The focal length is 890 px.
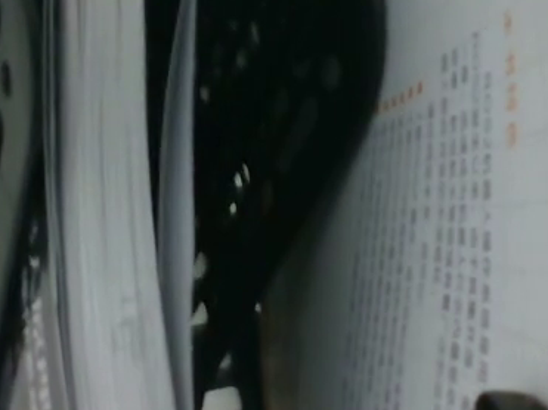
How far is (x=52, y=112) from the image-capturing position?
0.580ft

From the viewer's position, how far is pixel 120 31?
187 mm

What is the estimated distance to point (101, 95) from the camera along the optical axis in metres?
0.181

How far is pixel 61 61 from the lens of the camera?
0.179 m

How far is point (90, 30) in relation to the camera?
0.602 feet

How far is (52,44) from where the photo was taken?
0.588ft
